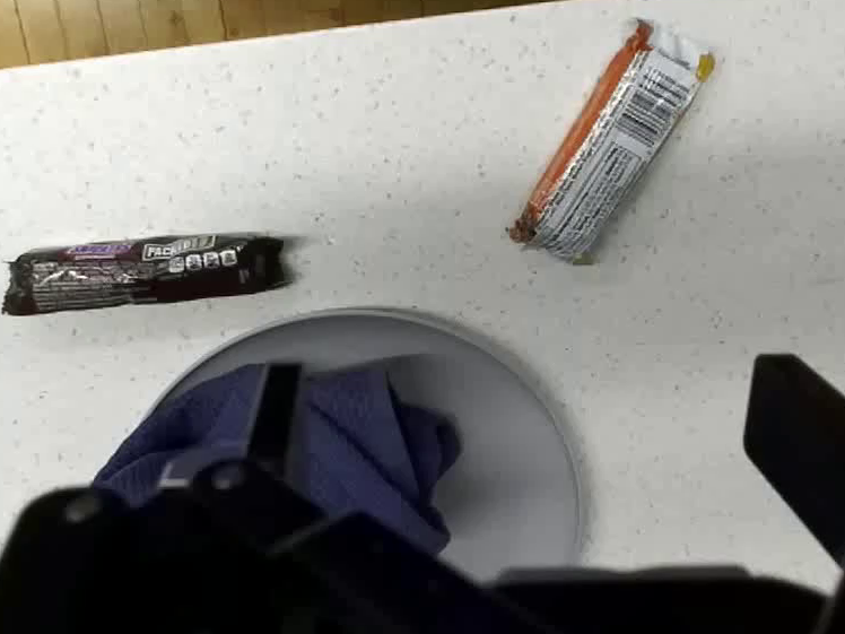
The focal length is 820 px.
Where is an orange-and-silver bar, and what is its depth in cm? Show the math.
Pixel: (613, 144)
Edges: (542, 249), (680, 36)
Size in the image = √((680 − 542)² + (249 − 36)²) = 254 px
Real size ≈ 12.0 cm
Depth = focal length × real size / size in the image = 820 × 12.0 / 254 = 38.7 cm
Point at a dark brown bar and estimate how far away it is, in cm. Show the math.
Pixel: (144, 272)
Edges: (9, 283), (285, 258)
Size in the image = √((285 − 9)² + (283 − 258)²) = 277 px
Real size ≈ 13.5 cm
Depth = focal length × real size / size in the image = 820 × 13.5 / 277 = 40.0 cm
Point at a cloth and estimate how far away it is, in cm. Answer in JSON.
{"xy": [366, 457], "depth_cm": 39.0}
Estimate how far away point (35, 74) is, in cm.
39.6
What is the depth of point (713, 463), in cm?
48.3
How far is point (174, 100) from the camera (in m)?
0.403
